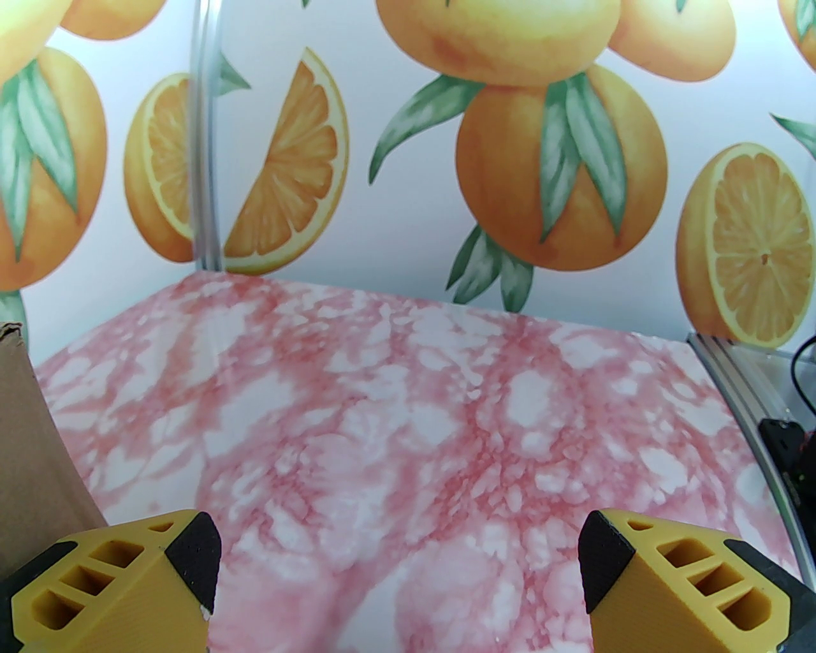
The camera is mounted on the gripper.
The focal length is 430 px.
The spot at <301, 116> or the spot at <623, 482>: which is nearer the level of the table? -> spot at <623, 482>
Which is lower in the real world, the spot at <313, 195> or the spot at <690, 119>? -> spot at <313, 195>
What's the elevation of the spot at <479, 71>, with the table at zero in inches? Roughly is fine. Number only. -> 11
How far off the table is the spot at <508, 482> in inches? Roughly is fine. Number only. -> 0
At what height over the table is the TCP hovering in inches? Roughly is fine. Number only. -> 5
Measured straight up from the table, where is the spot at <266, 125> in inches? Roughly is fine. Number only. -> 8
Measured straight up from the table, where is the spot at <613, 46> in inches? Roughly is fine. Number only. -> 14
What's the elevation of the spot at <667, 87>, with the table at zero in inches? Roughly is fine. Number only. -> 12
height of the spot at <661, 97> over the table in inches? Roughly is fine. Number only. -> 12
